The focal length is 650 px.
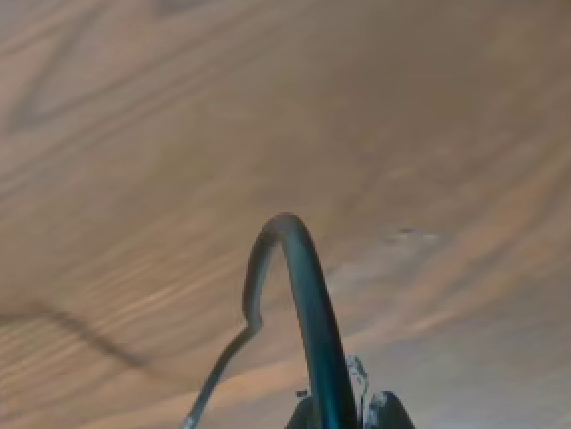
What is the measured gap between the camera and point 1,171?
18.66 inches

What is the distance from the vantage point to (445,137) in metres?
0.355

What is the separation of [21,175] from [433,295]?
298 mm

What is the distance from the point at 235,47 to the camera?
411 mm

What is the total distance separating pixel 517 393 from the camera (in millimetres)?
327

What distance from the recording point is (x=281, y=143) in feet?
1.288

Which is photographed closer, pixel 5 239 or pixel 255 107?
pixel 255 107

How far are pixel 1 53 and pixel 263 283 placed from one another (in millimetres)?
266

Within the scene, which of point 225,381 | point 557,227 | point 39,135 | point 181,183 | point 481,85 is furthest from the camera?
point 39,135

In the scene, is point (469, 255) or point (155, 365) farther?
point (155, 365)

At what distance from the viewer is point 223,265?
400mm

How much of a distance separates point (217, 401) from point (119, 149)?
0.575 ft

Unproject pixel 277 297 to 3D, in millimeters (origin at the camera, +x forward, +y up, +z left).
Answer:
(384, -49, 4)

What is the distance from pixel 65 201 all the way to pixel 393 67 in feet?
0.778

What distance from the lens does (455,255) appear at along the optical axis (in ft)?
1.134

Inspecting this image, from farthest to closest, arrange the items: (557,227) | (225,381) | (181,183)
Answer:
(181,183)
(225,381)
(557,227)

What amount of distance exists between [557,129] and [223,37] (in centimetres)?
21.1

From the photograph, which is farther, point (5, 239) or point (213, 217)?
point (5, 239)

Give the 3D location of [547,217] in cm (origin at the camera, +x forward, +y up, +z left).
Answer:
(33.0, -0.2, -13.7)

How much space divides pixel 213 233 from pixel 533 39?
0.216m

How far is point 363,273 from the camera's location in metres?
0.365

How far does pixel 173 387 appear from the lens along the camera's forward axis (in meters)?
0.405

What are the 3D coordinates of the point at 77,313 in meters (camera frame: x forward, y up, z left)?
(0.438, -0.065, 0.135)
